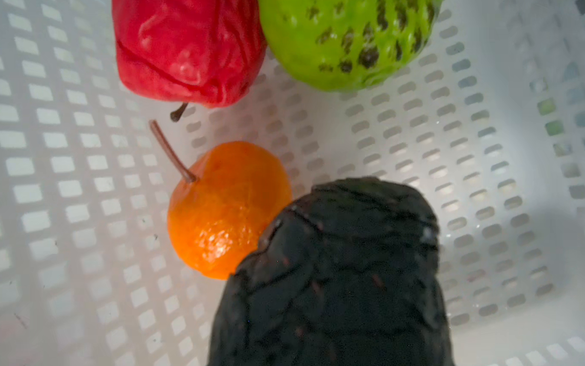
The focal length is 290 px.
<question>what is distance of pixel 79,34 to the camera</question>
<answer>Looks like 15.7 cm.</answer>
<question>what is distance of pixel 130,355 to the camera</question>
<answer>Looks like 13.6 cm.</answer>
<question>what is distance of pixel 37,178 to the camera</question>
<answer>Looks like 12.5 cm.</answer>
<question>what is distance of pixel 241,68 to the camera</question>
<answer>Looks like 12.9 cm.</answer>
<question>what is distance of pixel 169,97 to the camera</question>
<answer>Looks like 13.2 cm.</answer>
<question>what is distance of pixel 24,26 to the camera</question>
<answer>Looks like 13.6 cm.</answer>
